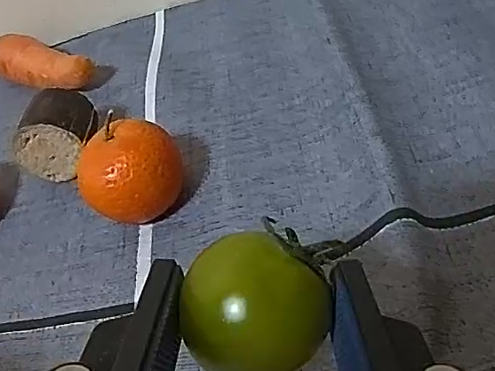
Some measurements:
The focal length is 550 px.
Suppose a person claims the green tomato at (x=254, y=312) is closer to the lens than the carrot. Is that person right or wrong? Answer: Right
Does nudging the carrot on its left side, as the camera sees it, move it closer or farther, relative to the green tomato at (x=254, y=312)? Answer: Closer
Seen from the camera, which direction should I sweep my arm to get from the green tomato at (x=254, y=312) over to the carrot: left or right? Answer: Left
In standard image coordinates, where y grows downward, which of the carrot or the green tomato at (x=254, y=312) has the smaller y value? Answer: The carrot
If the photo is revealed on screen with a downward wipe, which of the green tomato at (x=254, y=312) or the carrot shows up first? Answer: The carrot
